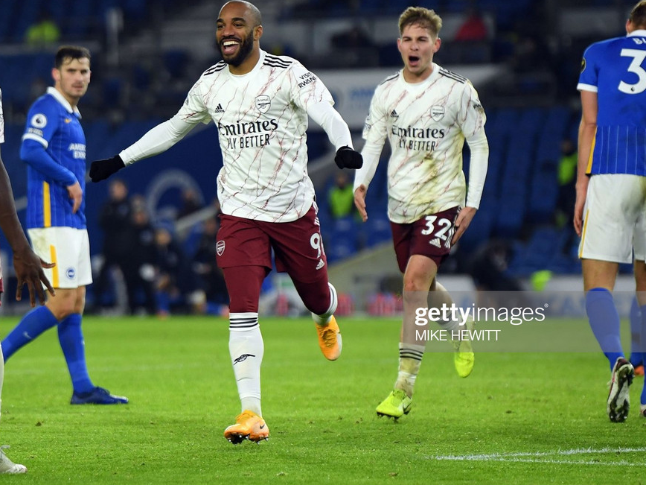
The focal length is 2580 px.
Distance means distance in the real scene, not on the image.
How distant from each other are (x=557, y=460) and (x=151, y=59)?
140 ft

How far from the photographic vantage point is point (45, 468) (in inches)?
456

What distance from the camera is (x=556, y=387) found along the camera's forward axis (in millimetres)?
19207

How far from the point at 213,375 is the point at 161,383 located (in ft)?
4.33

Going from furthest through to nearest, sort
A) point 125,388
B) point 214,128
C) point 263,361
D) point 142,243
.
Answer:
point 214,128 → point 142,243 → point 263,361 → point 125,388

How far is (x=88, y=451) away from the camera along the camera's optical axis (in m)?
12.7

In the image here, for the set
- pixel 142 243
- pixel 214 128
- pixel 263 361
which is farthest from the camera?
pixel 214 128

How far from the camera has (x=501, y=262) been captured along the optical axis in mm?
37707

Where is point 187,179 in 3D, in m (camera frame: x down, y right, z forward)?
(-1.20, -2.60, 49.35)

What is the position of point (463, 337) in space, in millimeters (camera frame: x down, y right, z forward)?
(637, 946, 17402)

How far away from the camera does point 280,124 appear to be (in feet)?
45.0

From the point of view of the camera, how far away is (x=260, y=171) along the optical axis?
1372 cm

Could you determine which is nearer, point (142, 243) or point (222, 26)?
point (222, 26)

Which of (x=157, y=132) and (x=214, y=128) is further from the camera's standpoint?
(x=214, y=128)

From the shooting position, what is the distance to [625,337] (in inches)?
1126

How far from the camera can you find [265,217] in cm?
1369

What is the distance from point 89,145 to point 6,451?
38.2m

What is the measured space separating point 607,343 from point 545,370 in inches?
291

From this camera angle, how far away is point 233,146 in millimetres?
13822

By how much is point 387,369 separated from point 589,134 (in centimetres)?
760

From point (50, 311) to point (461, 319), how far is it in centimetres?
289

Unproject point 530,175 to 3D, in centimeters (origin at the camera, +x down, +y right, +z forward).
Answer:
(-115, 355, 4417)

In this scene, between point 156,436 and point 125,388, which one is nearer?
point 156,436
